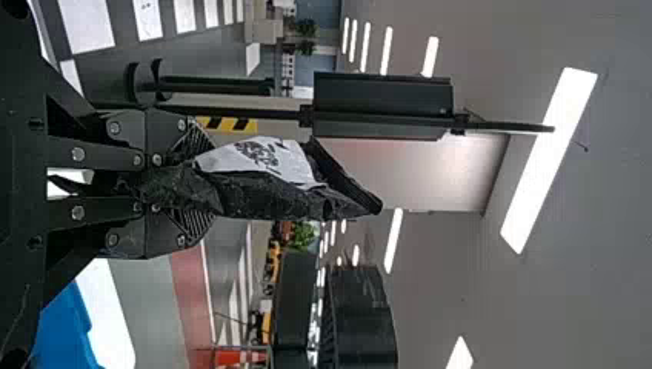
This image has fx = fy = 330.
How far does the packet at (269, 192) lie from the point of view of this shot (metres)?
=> 0.27
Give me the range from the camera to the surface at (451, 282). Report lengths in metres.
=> 3.36
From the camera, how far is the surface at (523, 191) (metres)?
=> 2.32
